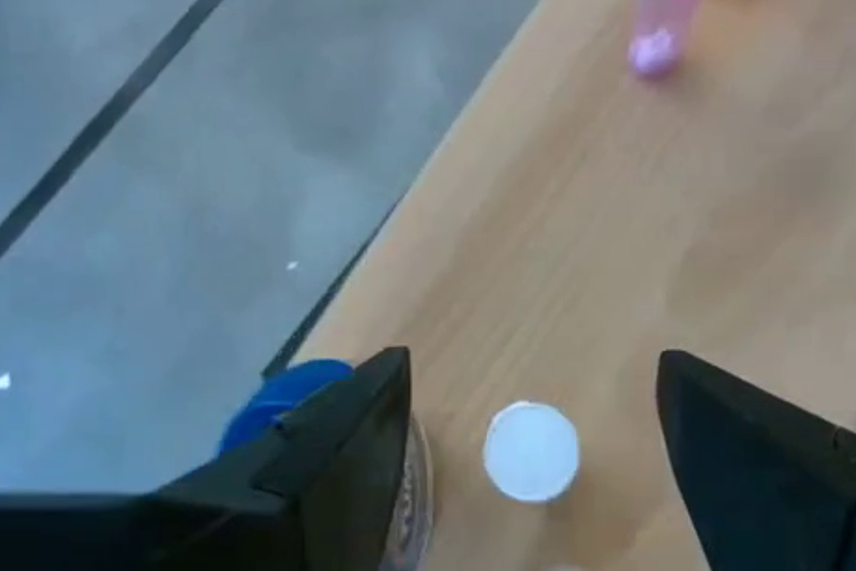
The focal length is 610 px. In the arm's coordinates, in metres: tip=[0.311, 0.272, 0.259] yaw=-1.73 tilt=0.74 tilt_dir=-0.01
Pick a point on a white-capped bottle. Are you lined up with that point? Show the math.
White-capped bottle: at (528, 450)
Spot straight below the gripper: (558, 424)
Offset right in the image ≈ -0.008 m
Offset up in the image ≈ -0.006 m
Image right, in the arm's axes = (cos(yaw), sin(yaw)) = (cos(-1.73), sin(-1.73)) = (-0.159, -0.987)
Image up, in the arm's axes = (-sin(yaw), cos(yaw)) = (0.987, -0.159)
Move = offset right × image right + offset up × image up = -0.008 × (-0.159, -0.987) + (-0.006) × (0.987, -0.159) = (-0.005, 0.009) m
Goal = tip + move = (0.311, 0.272) + (-0.005, 0.009) = (0.306, 0.281) m
Distance to move = √((-0.005)² + 0.009²) = 0.010 m
Lined up (within 0.02 m)? 0.010 < 0.02, so yes
